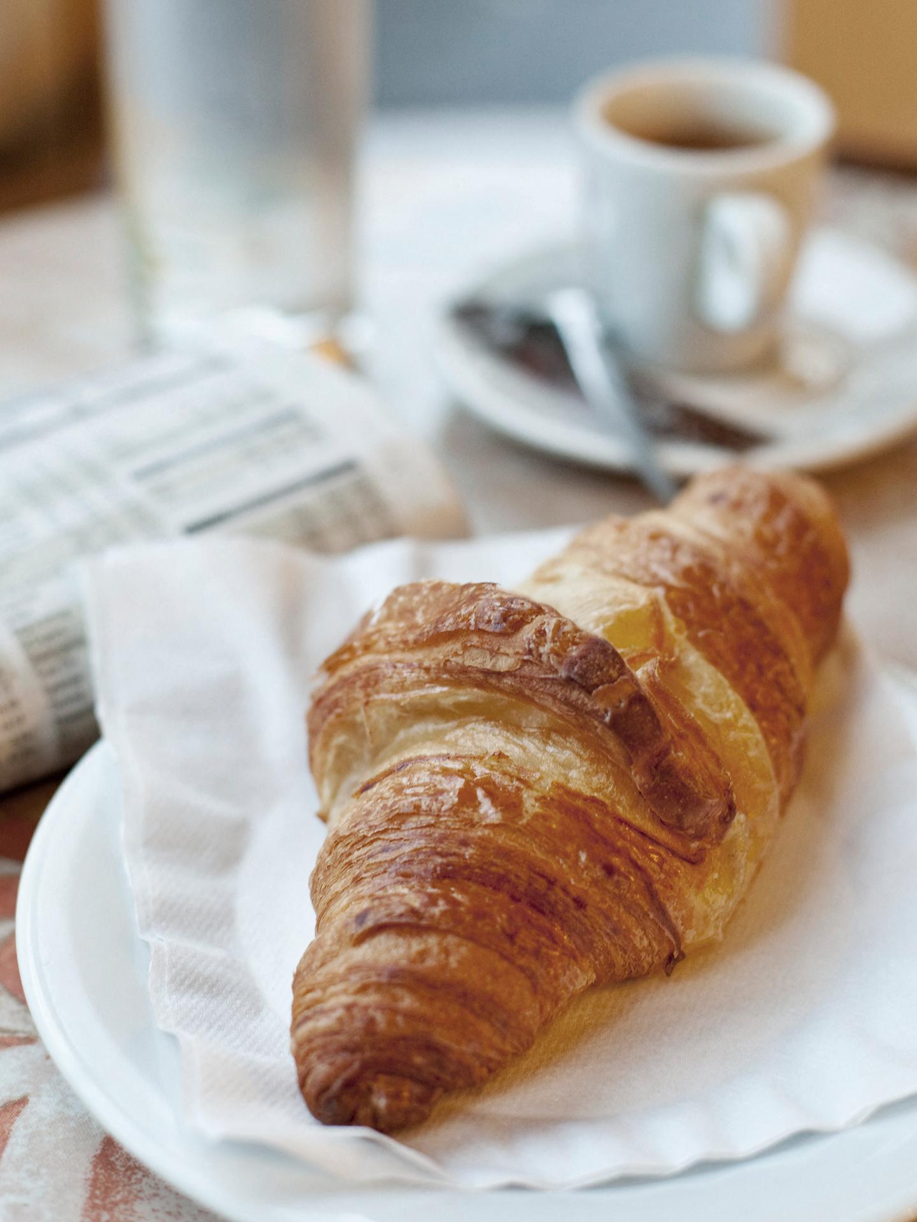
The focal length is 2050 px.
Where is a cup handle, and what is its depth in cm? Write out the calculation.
Position in the image: (742, 259)
Edges: (728, 333), (754, 192)
Size in pixels = √((754 − 728)² + (333 − 192)²) = 143 px
Real size ≈ 3.2 cm
Distance = focal length × real size / size in pixels = 2050 × 3.2 / 143 = 45.9 cm
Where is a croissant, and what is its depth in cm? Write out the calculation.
Position in the image: (551, 785)
Edges: (302, 1093), (810, 482)
Size in pixels = √((810 − 302)² + (1093 − 482)²) = 795 px
Real size ≈ 12.4 cm
Distance = focal length × real size / size in pixels = 2050 × 12.4 / 795 = 32.0 cm
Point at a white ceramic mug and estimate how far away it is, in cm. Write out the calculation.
Position in the image: (698, 203)
Edges: (679, 366), (716, 59)
Size in pixels = √((716 − 679)² + (366 − 59)²) = 309 px
Real size ≈ 7.1 cm
Distance = focal length × real size / size in pixels = 2050 × 7.1 / 309 = 47.1 cm
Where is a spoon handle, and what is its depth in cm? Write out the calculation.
Position in the image: (605, 384)
Edges: (559, 289), (667, 501)
Size in pixels = √((667 − 559)² + (501 − 289)²) = 238 px
Real size ≈ 5.5 cm
Distance = focal length × real size / size in pixels = 2050 × 5.5 / 238 = 47.4 cm
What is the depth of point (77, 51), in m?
0.605
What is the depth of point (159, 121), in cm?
46.1
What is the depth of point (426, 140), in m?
0.606
